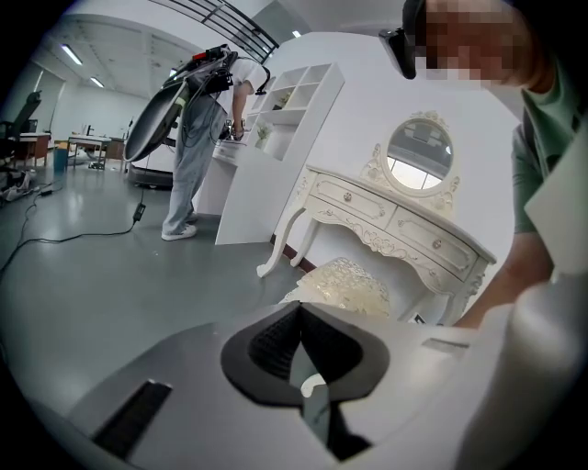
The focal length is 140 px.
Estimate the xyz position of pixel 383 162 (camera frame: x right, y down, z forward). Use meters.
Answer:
(0.610, -0.502, 0.812)

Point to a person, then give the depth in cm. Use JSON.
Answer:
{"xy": [197, 137], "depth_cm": 56.8}

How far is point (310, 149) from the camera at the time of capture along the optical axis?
1.168 m

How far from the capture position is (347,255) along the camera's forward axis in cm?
102.3

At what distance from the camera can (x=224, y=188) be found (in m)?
1.346

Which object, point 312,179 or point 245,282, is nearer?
point 312,179

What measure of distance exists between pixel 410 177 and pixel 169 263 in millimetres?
1571

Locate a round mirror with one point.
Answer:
[419,154]

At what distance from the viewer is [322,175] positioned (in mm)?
647

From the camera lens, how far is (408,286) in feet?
2.531

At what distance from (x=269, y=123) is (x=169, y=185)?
1559mm

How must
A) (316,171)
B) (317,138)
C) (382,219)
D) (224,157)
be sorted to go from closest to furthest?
(382,219), (316,171), (224,157), (317,138)

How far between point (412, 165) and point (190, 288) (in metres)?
1.514

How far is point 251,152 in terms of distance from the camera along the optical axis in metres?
0.813

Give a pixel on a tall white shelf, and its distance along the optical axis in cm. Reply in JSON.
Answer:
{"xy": [294, 106], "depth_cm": 104.2}

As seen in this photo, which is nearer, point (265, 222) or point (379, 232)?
point (379, 232)

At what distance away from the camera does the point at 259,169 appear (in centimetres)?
92.8

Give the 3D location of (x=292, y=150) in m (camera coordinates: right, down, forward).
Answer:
(-0.027, -0.688, 1.038)

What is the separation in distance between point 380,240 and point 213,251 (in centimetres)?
99.8

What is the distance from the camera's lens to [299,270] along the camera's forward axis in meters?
1.182
